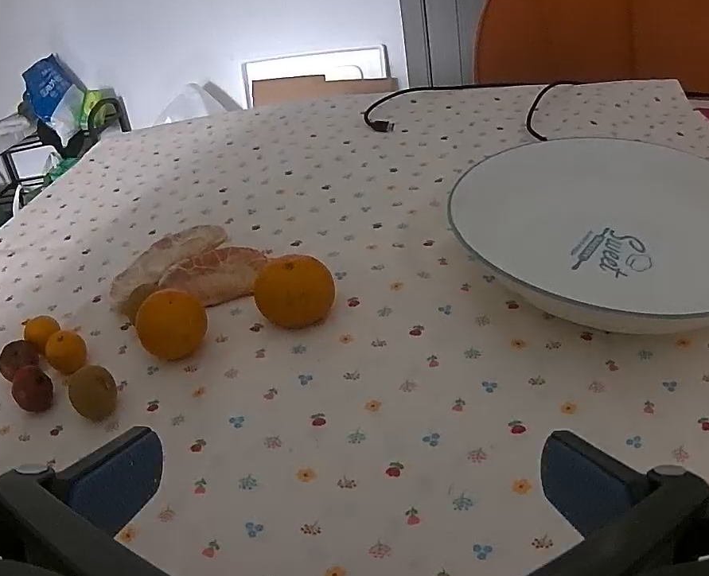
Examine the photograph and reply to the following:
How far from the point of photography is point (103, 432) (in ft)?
0.908

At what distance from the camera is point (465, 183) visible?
36.2 centimetres

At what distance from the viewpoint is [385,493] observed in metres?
0.230

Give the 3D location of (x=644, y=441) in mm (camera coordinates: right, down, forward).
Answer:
(125, 66, 229)

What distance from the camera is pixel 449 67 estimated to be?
5.718 feet

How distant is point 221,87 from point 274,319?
5.734ft

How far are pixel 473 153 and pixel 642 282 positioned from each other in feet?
0.707

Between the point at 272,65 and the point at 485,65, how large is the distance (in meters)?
1.237

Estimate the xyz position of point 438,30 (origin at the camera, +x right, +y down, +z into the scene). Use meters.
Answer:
(0.255, -0.782, 1.679)

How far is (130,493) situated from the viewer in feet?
0.366

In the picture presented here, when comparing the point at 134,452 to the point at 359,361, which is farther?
the point at 359,361

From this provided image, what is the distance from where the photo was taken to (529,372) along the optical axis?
0.900ft

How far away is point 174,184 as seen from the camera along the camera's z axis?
0.520 metres

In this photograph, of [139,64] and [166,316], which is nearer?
[166,316]

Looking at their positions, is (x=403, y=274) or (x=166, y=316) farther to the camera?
(x=403, y=274)

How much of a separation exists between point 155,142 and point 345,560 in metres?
0.557

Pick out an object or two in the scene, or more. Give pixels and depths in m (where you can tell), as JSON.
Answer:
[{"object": "black cable", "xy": [459, 87]}, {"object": "white bowl", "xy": [623, 235], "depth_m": 0.349}, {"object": "orange chair", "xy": [627, 13], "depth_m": 0.735}]

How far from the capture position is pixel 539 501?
0.215 metres
